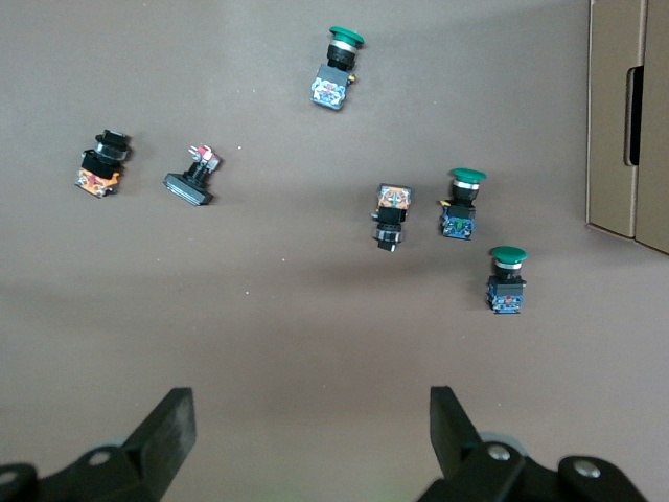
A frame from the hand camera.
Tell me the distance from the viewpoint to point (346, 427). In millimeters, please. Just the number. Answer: 583
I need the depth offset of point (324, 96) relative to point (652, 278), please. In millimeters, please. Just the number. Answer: -66
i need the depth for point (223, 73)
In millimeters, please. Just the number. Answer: 453
